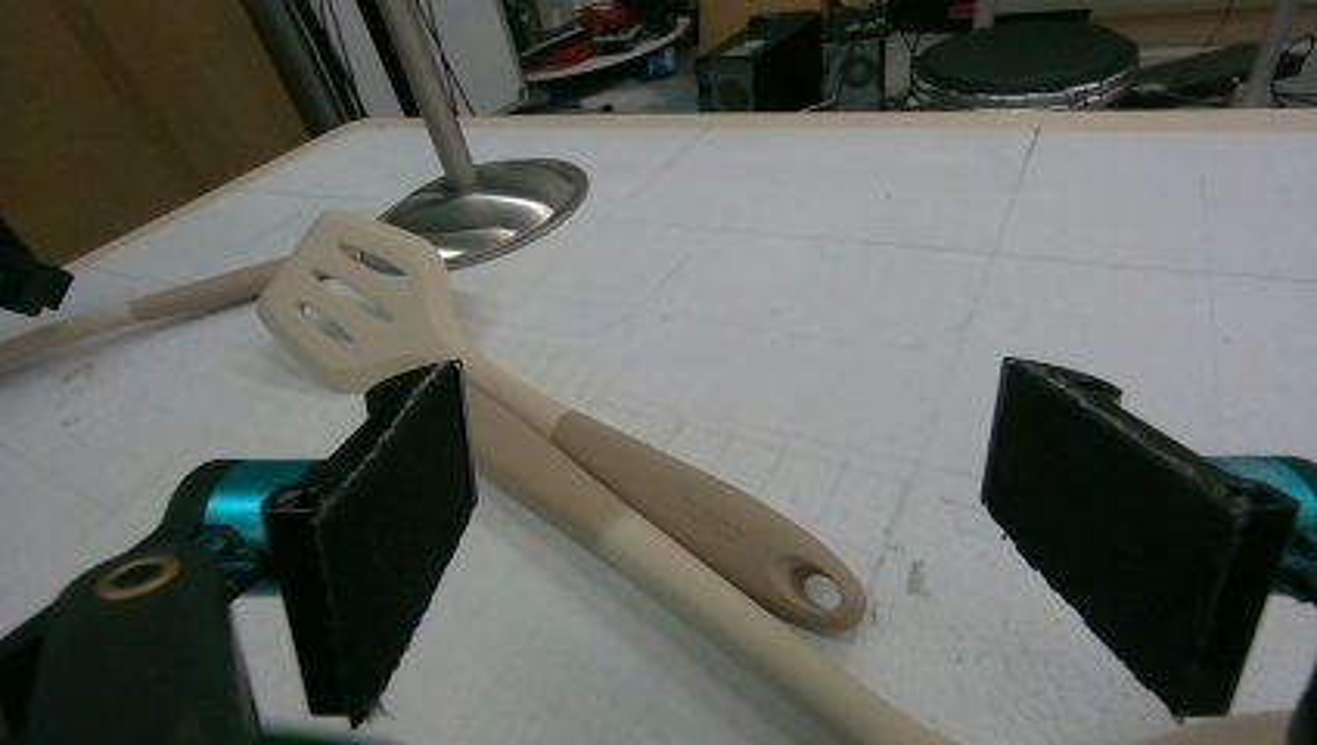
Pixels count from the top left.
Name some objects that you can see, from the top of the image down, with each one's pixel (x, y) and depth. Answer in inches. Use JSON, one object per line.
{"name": "black computer tower", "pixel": [852, 38], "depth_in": 63.0}
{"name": "black round stool", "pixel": [1017, 63], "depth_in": 39.6}
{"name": "black computer tower", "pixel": [774, 63], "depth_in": 64.2}
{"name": "metal stand", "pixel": [1256, 94], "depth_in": 57.9}
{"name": "metal stand", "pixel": [476, 212], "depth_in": 15.7}
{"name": "beige kitchen utensil", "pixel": [243, 284], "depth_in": 15.1}
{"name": "beige slotted spatula", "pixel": [361, 299], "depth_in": 14.5}

